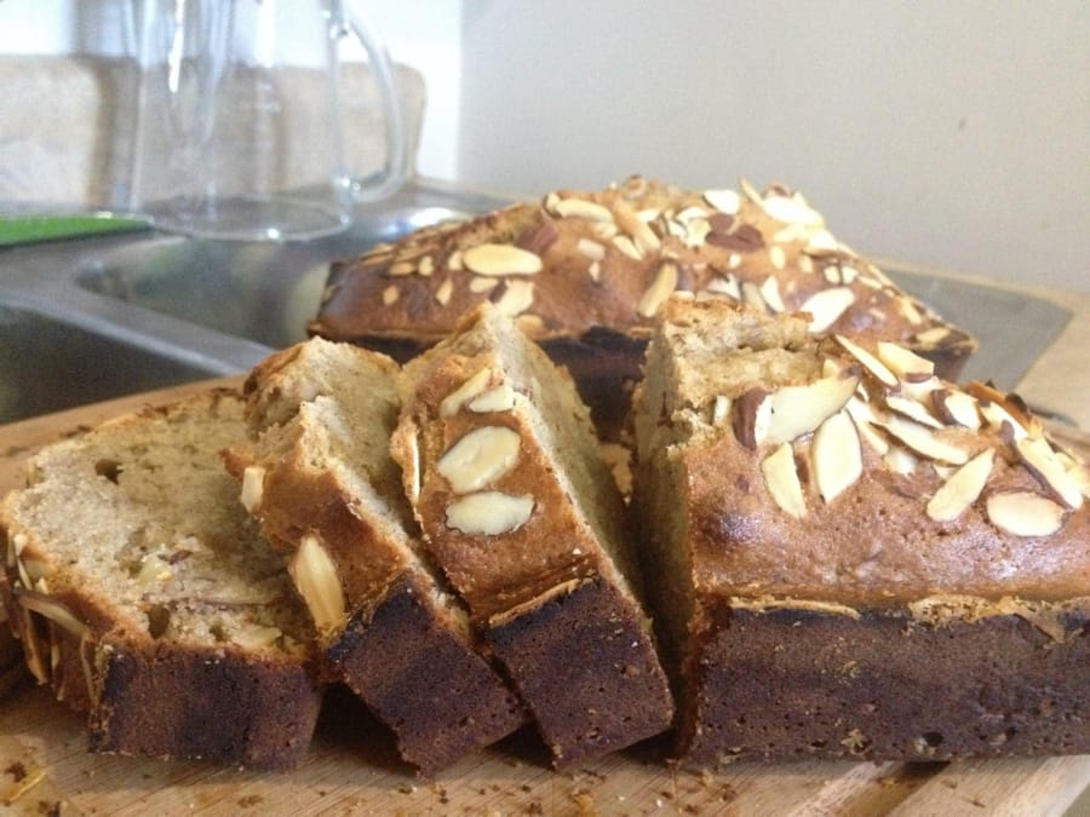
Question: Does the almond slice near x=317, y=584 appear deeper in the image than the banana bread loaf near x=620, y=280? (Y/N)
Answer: N

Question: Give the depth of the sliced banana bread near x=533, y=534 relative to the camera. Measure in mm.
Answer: 326

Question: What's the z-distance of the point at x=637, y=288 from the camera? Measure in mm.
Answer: 476

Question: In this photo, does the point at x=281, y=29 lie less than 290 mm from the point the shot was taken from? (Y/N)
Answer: N

